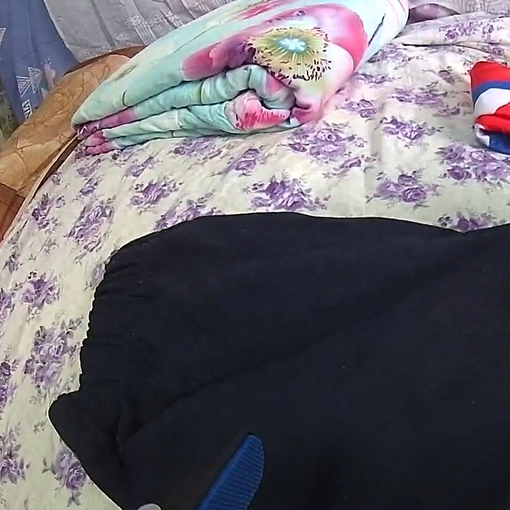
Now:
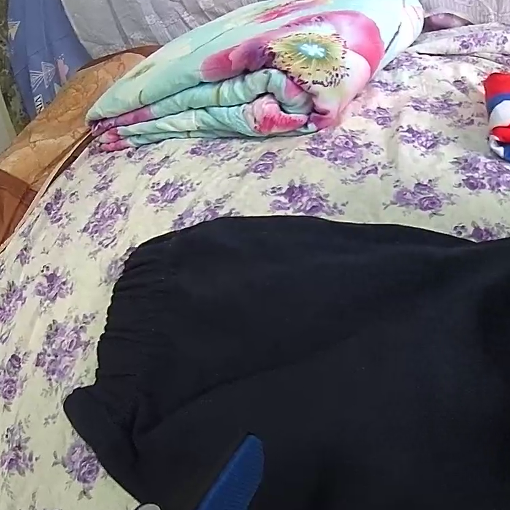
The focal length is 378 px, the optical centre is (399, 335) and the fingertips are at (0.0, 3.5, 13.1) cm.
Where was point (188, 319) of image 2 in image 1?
[168, 322]
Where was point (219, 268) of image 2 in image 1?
[198, 269]
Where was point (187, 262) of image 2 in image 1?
[167, 263]
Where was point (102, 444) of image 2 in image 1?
[87, 450]
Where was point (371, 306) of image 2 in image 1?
[352, 302]
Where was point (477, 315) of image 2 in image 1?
[466, 310]
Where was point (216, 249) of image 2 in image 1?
[197, 248]
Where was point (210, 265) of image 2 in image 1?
[191, 265]
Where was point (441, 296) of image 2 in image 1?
[423, 291]
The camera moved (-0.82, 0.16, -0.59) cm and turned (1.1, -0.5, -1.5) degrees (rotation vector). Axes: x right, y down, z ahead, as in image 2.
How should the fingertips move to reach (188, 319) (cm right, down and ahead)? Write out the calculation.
Match in image 1: (168, 322)
Lens distortion: too large to triangulate
Depth by eye: about 18.2 cm
Right of the camera: about -11.5 cm
Down from the camera: about -0.9 cm
From the fingertips = (right, down, depth) - fingertips = (-11.5, -0.9, 18.2) - (0.0, 3.5, 13.1) = (-11.5, -4.4, 5.1) cm
Between the fingers? no
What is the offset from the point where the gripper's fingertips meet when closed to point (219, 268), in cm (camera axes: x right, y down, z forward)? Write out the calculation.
Match in image 1: (198, 269)
Lens distortion: too large to triangulate
Depth by eye: about 19.6 cm
Right of the camera: about -10.3 cm
Down from the camera: about -3.8 cm
From the fingertips = (right, down, depth) - fingertips = (-10.3, -3.8, 19.6) - (0.0, 3.5, 13.1) = (-10.3, -7.3, 6.5) cm
Between the fingers? no
